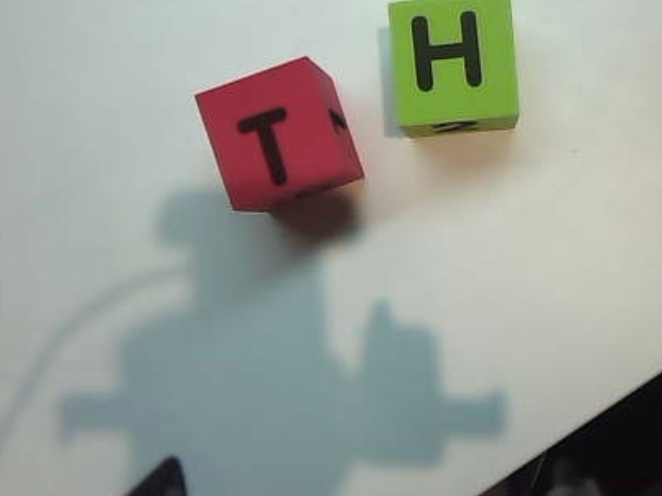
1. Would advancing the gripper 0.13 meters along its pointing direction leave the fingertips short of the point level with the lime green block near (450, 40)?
yes
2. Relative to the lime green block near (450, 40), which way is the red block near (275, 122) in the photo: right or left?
left
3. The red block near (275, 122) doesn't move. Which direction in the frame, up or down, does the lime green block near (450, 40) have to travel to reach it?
down
